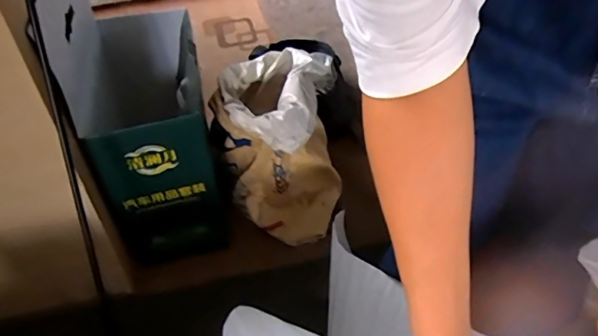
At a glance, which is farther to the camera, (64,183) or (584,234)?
(64,183)

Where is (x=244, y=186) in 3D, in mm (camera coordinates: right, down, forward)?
(-127, 44, 1127)

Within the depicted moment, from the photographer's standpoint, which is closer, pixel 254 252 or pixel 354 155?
pixel 254 252

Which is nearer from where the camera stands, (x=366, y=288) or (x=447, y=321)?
(x=447, y=321)

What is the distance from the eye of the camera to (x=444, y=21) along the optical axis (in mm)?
281

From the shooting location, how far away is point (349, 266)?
79.1 cm

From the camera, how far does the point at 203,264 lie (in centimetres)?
109.6

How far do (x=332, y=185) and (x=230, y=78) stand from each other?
0.354 m

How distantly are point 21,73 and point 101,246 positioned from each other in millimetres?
391

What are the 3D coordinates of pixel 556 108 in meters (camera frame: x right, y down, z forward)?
(0.246, -0.057, 0.460)

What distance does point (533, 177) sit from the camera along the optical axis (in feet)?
1.631

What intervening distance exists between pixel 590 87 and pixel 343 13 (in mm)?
282

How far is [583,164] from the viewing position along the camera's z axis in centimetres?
48.2

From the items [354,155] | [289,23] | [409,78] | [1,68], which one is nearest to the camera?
[409,78]

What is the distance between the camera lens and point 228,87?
1.050 meters

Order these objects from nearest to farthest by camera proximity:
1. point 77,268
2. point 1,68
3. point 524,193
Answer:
1. point 524,193
2. point 1,68
3. point 77,268

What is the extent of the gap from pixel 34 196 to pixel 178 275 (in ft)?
1.249

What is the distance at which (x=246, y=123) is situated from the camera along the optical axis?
85.5cm

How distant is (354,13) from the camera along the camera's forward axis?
0.967 feet

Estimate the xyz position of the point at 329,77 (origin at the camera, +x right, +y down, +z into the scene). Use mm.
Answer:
(92, -277, 1464)

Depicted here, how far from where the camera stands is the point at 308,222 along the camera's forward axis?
1.137 meters

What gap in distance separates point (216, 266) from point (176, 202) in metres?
0.201

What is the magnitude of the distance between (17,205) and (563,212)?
804mm
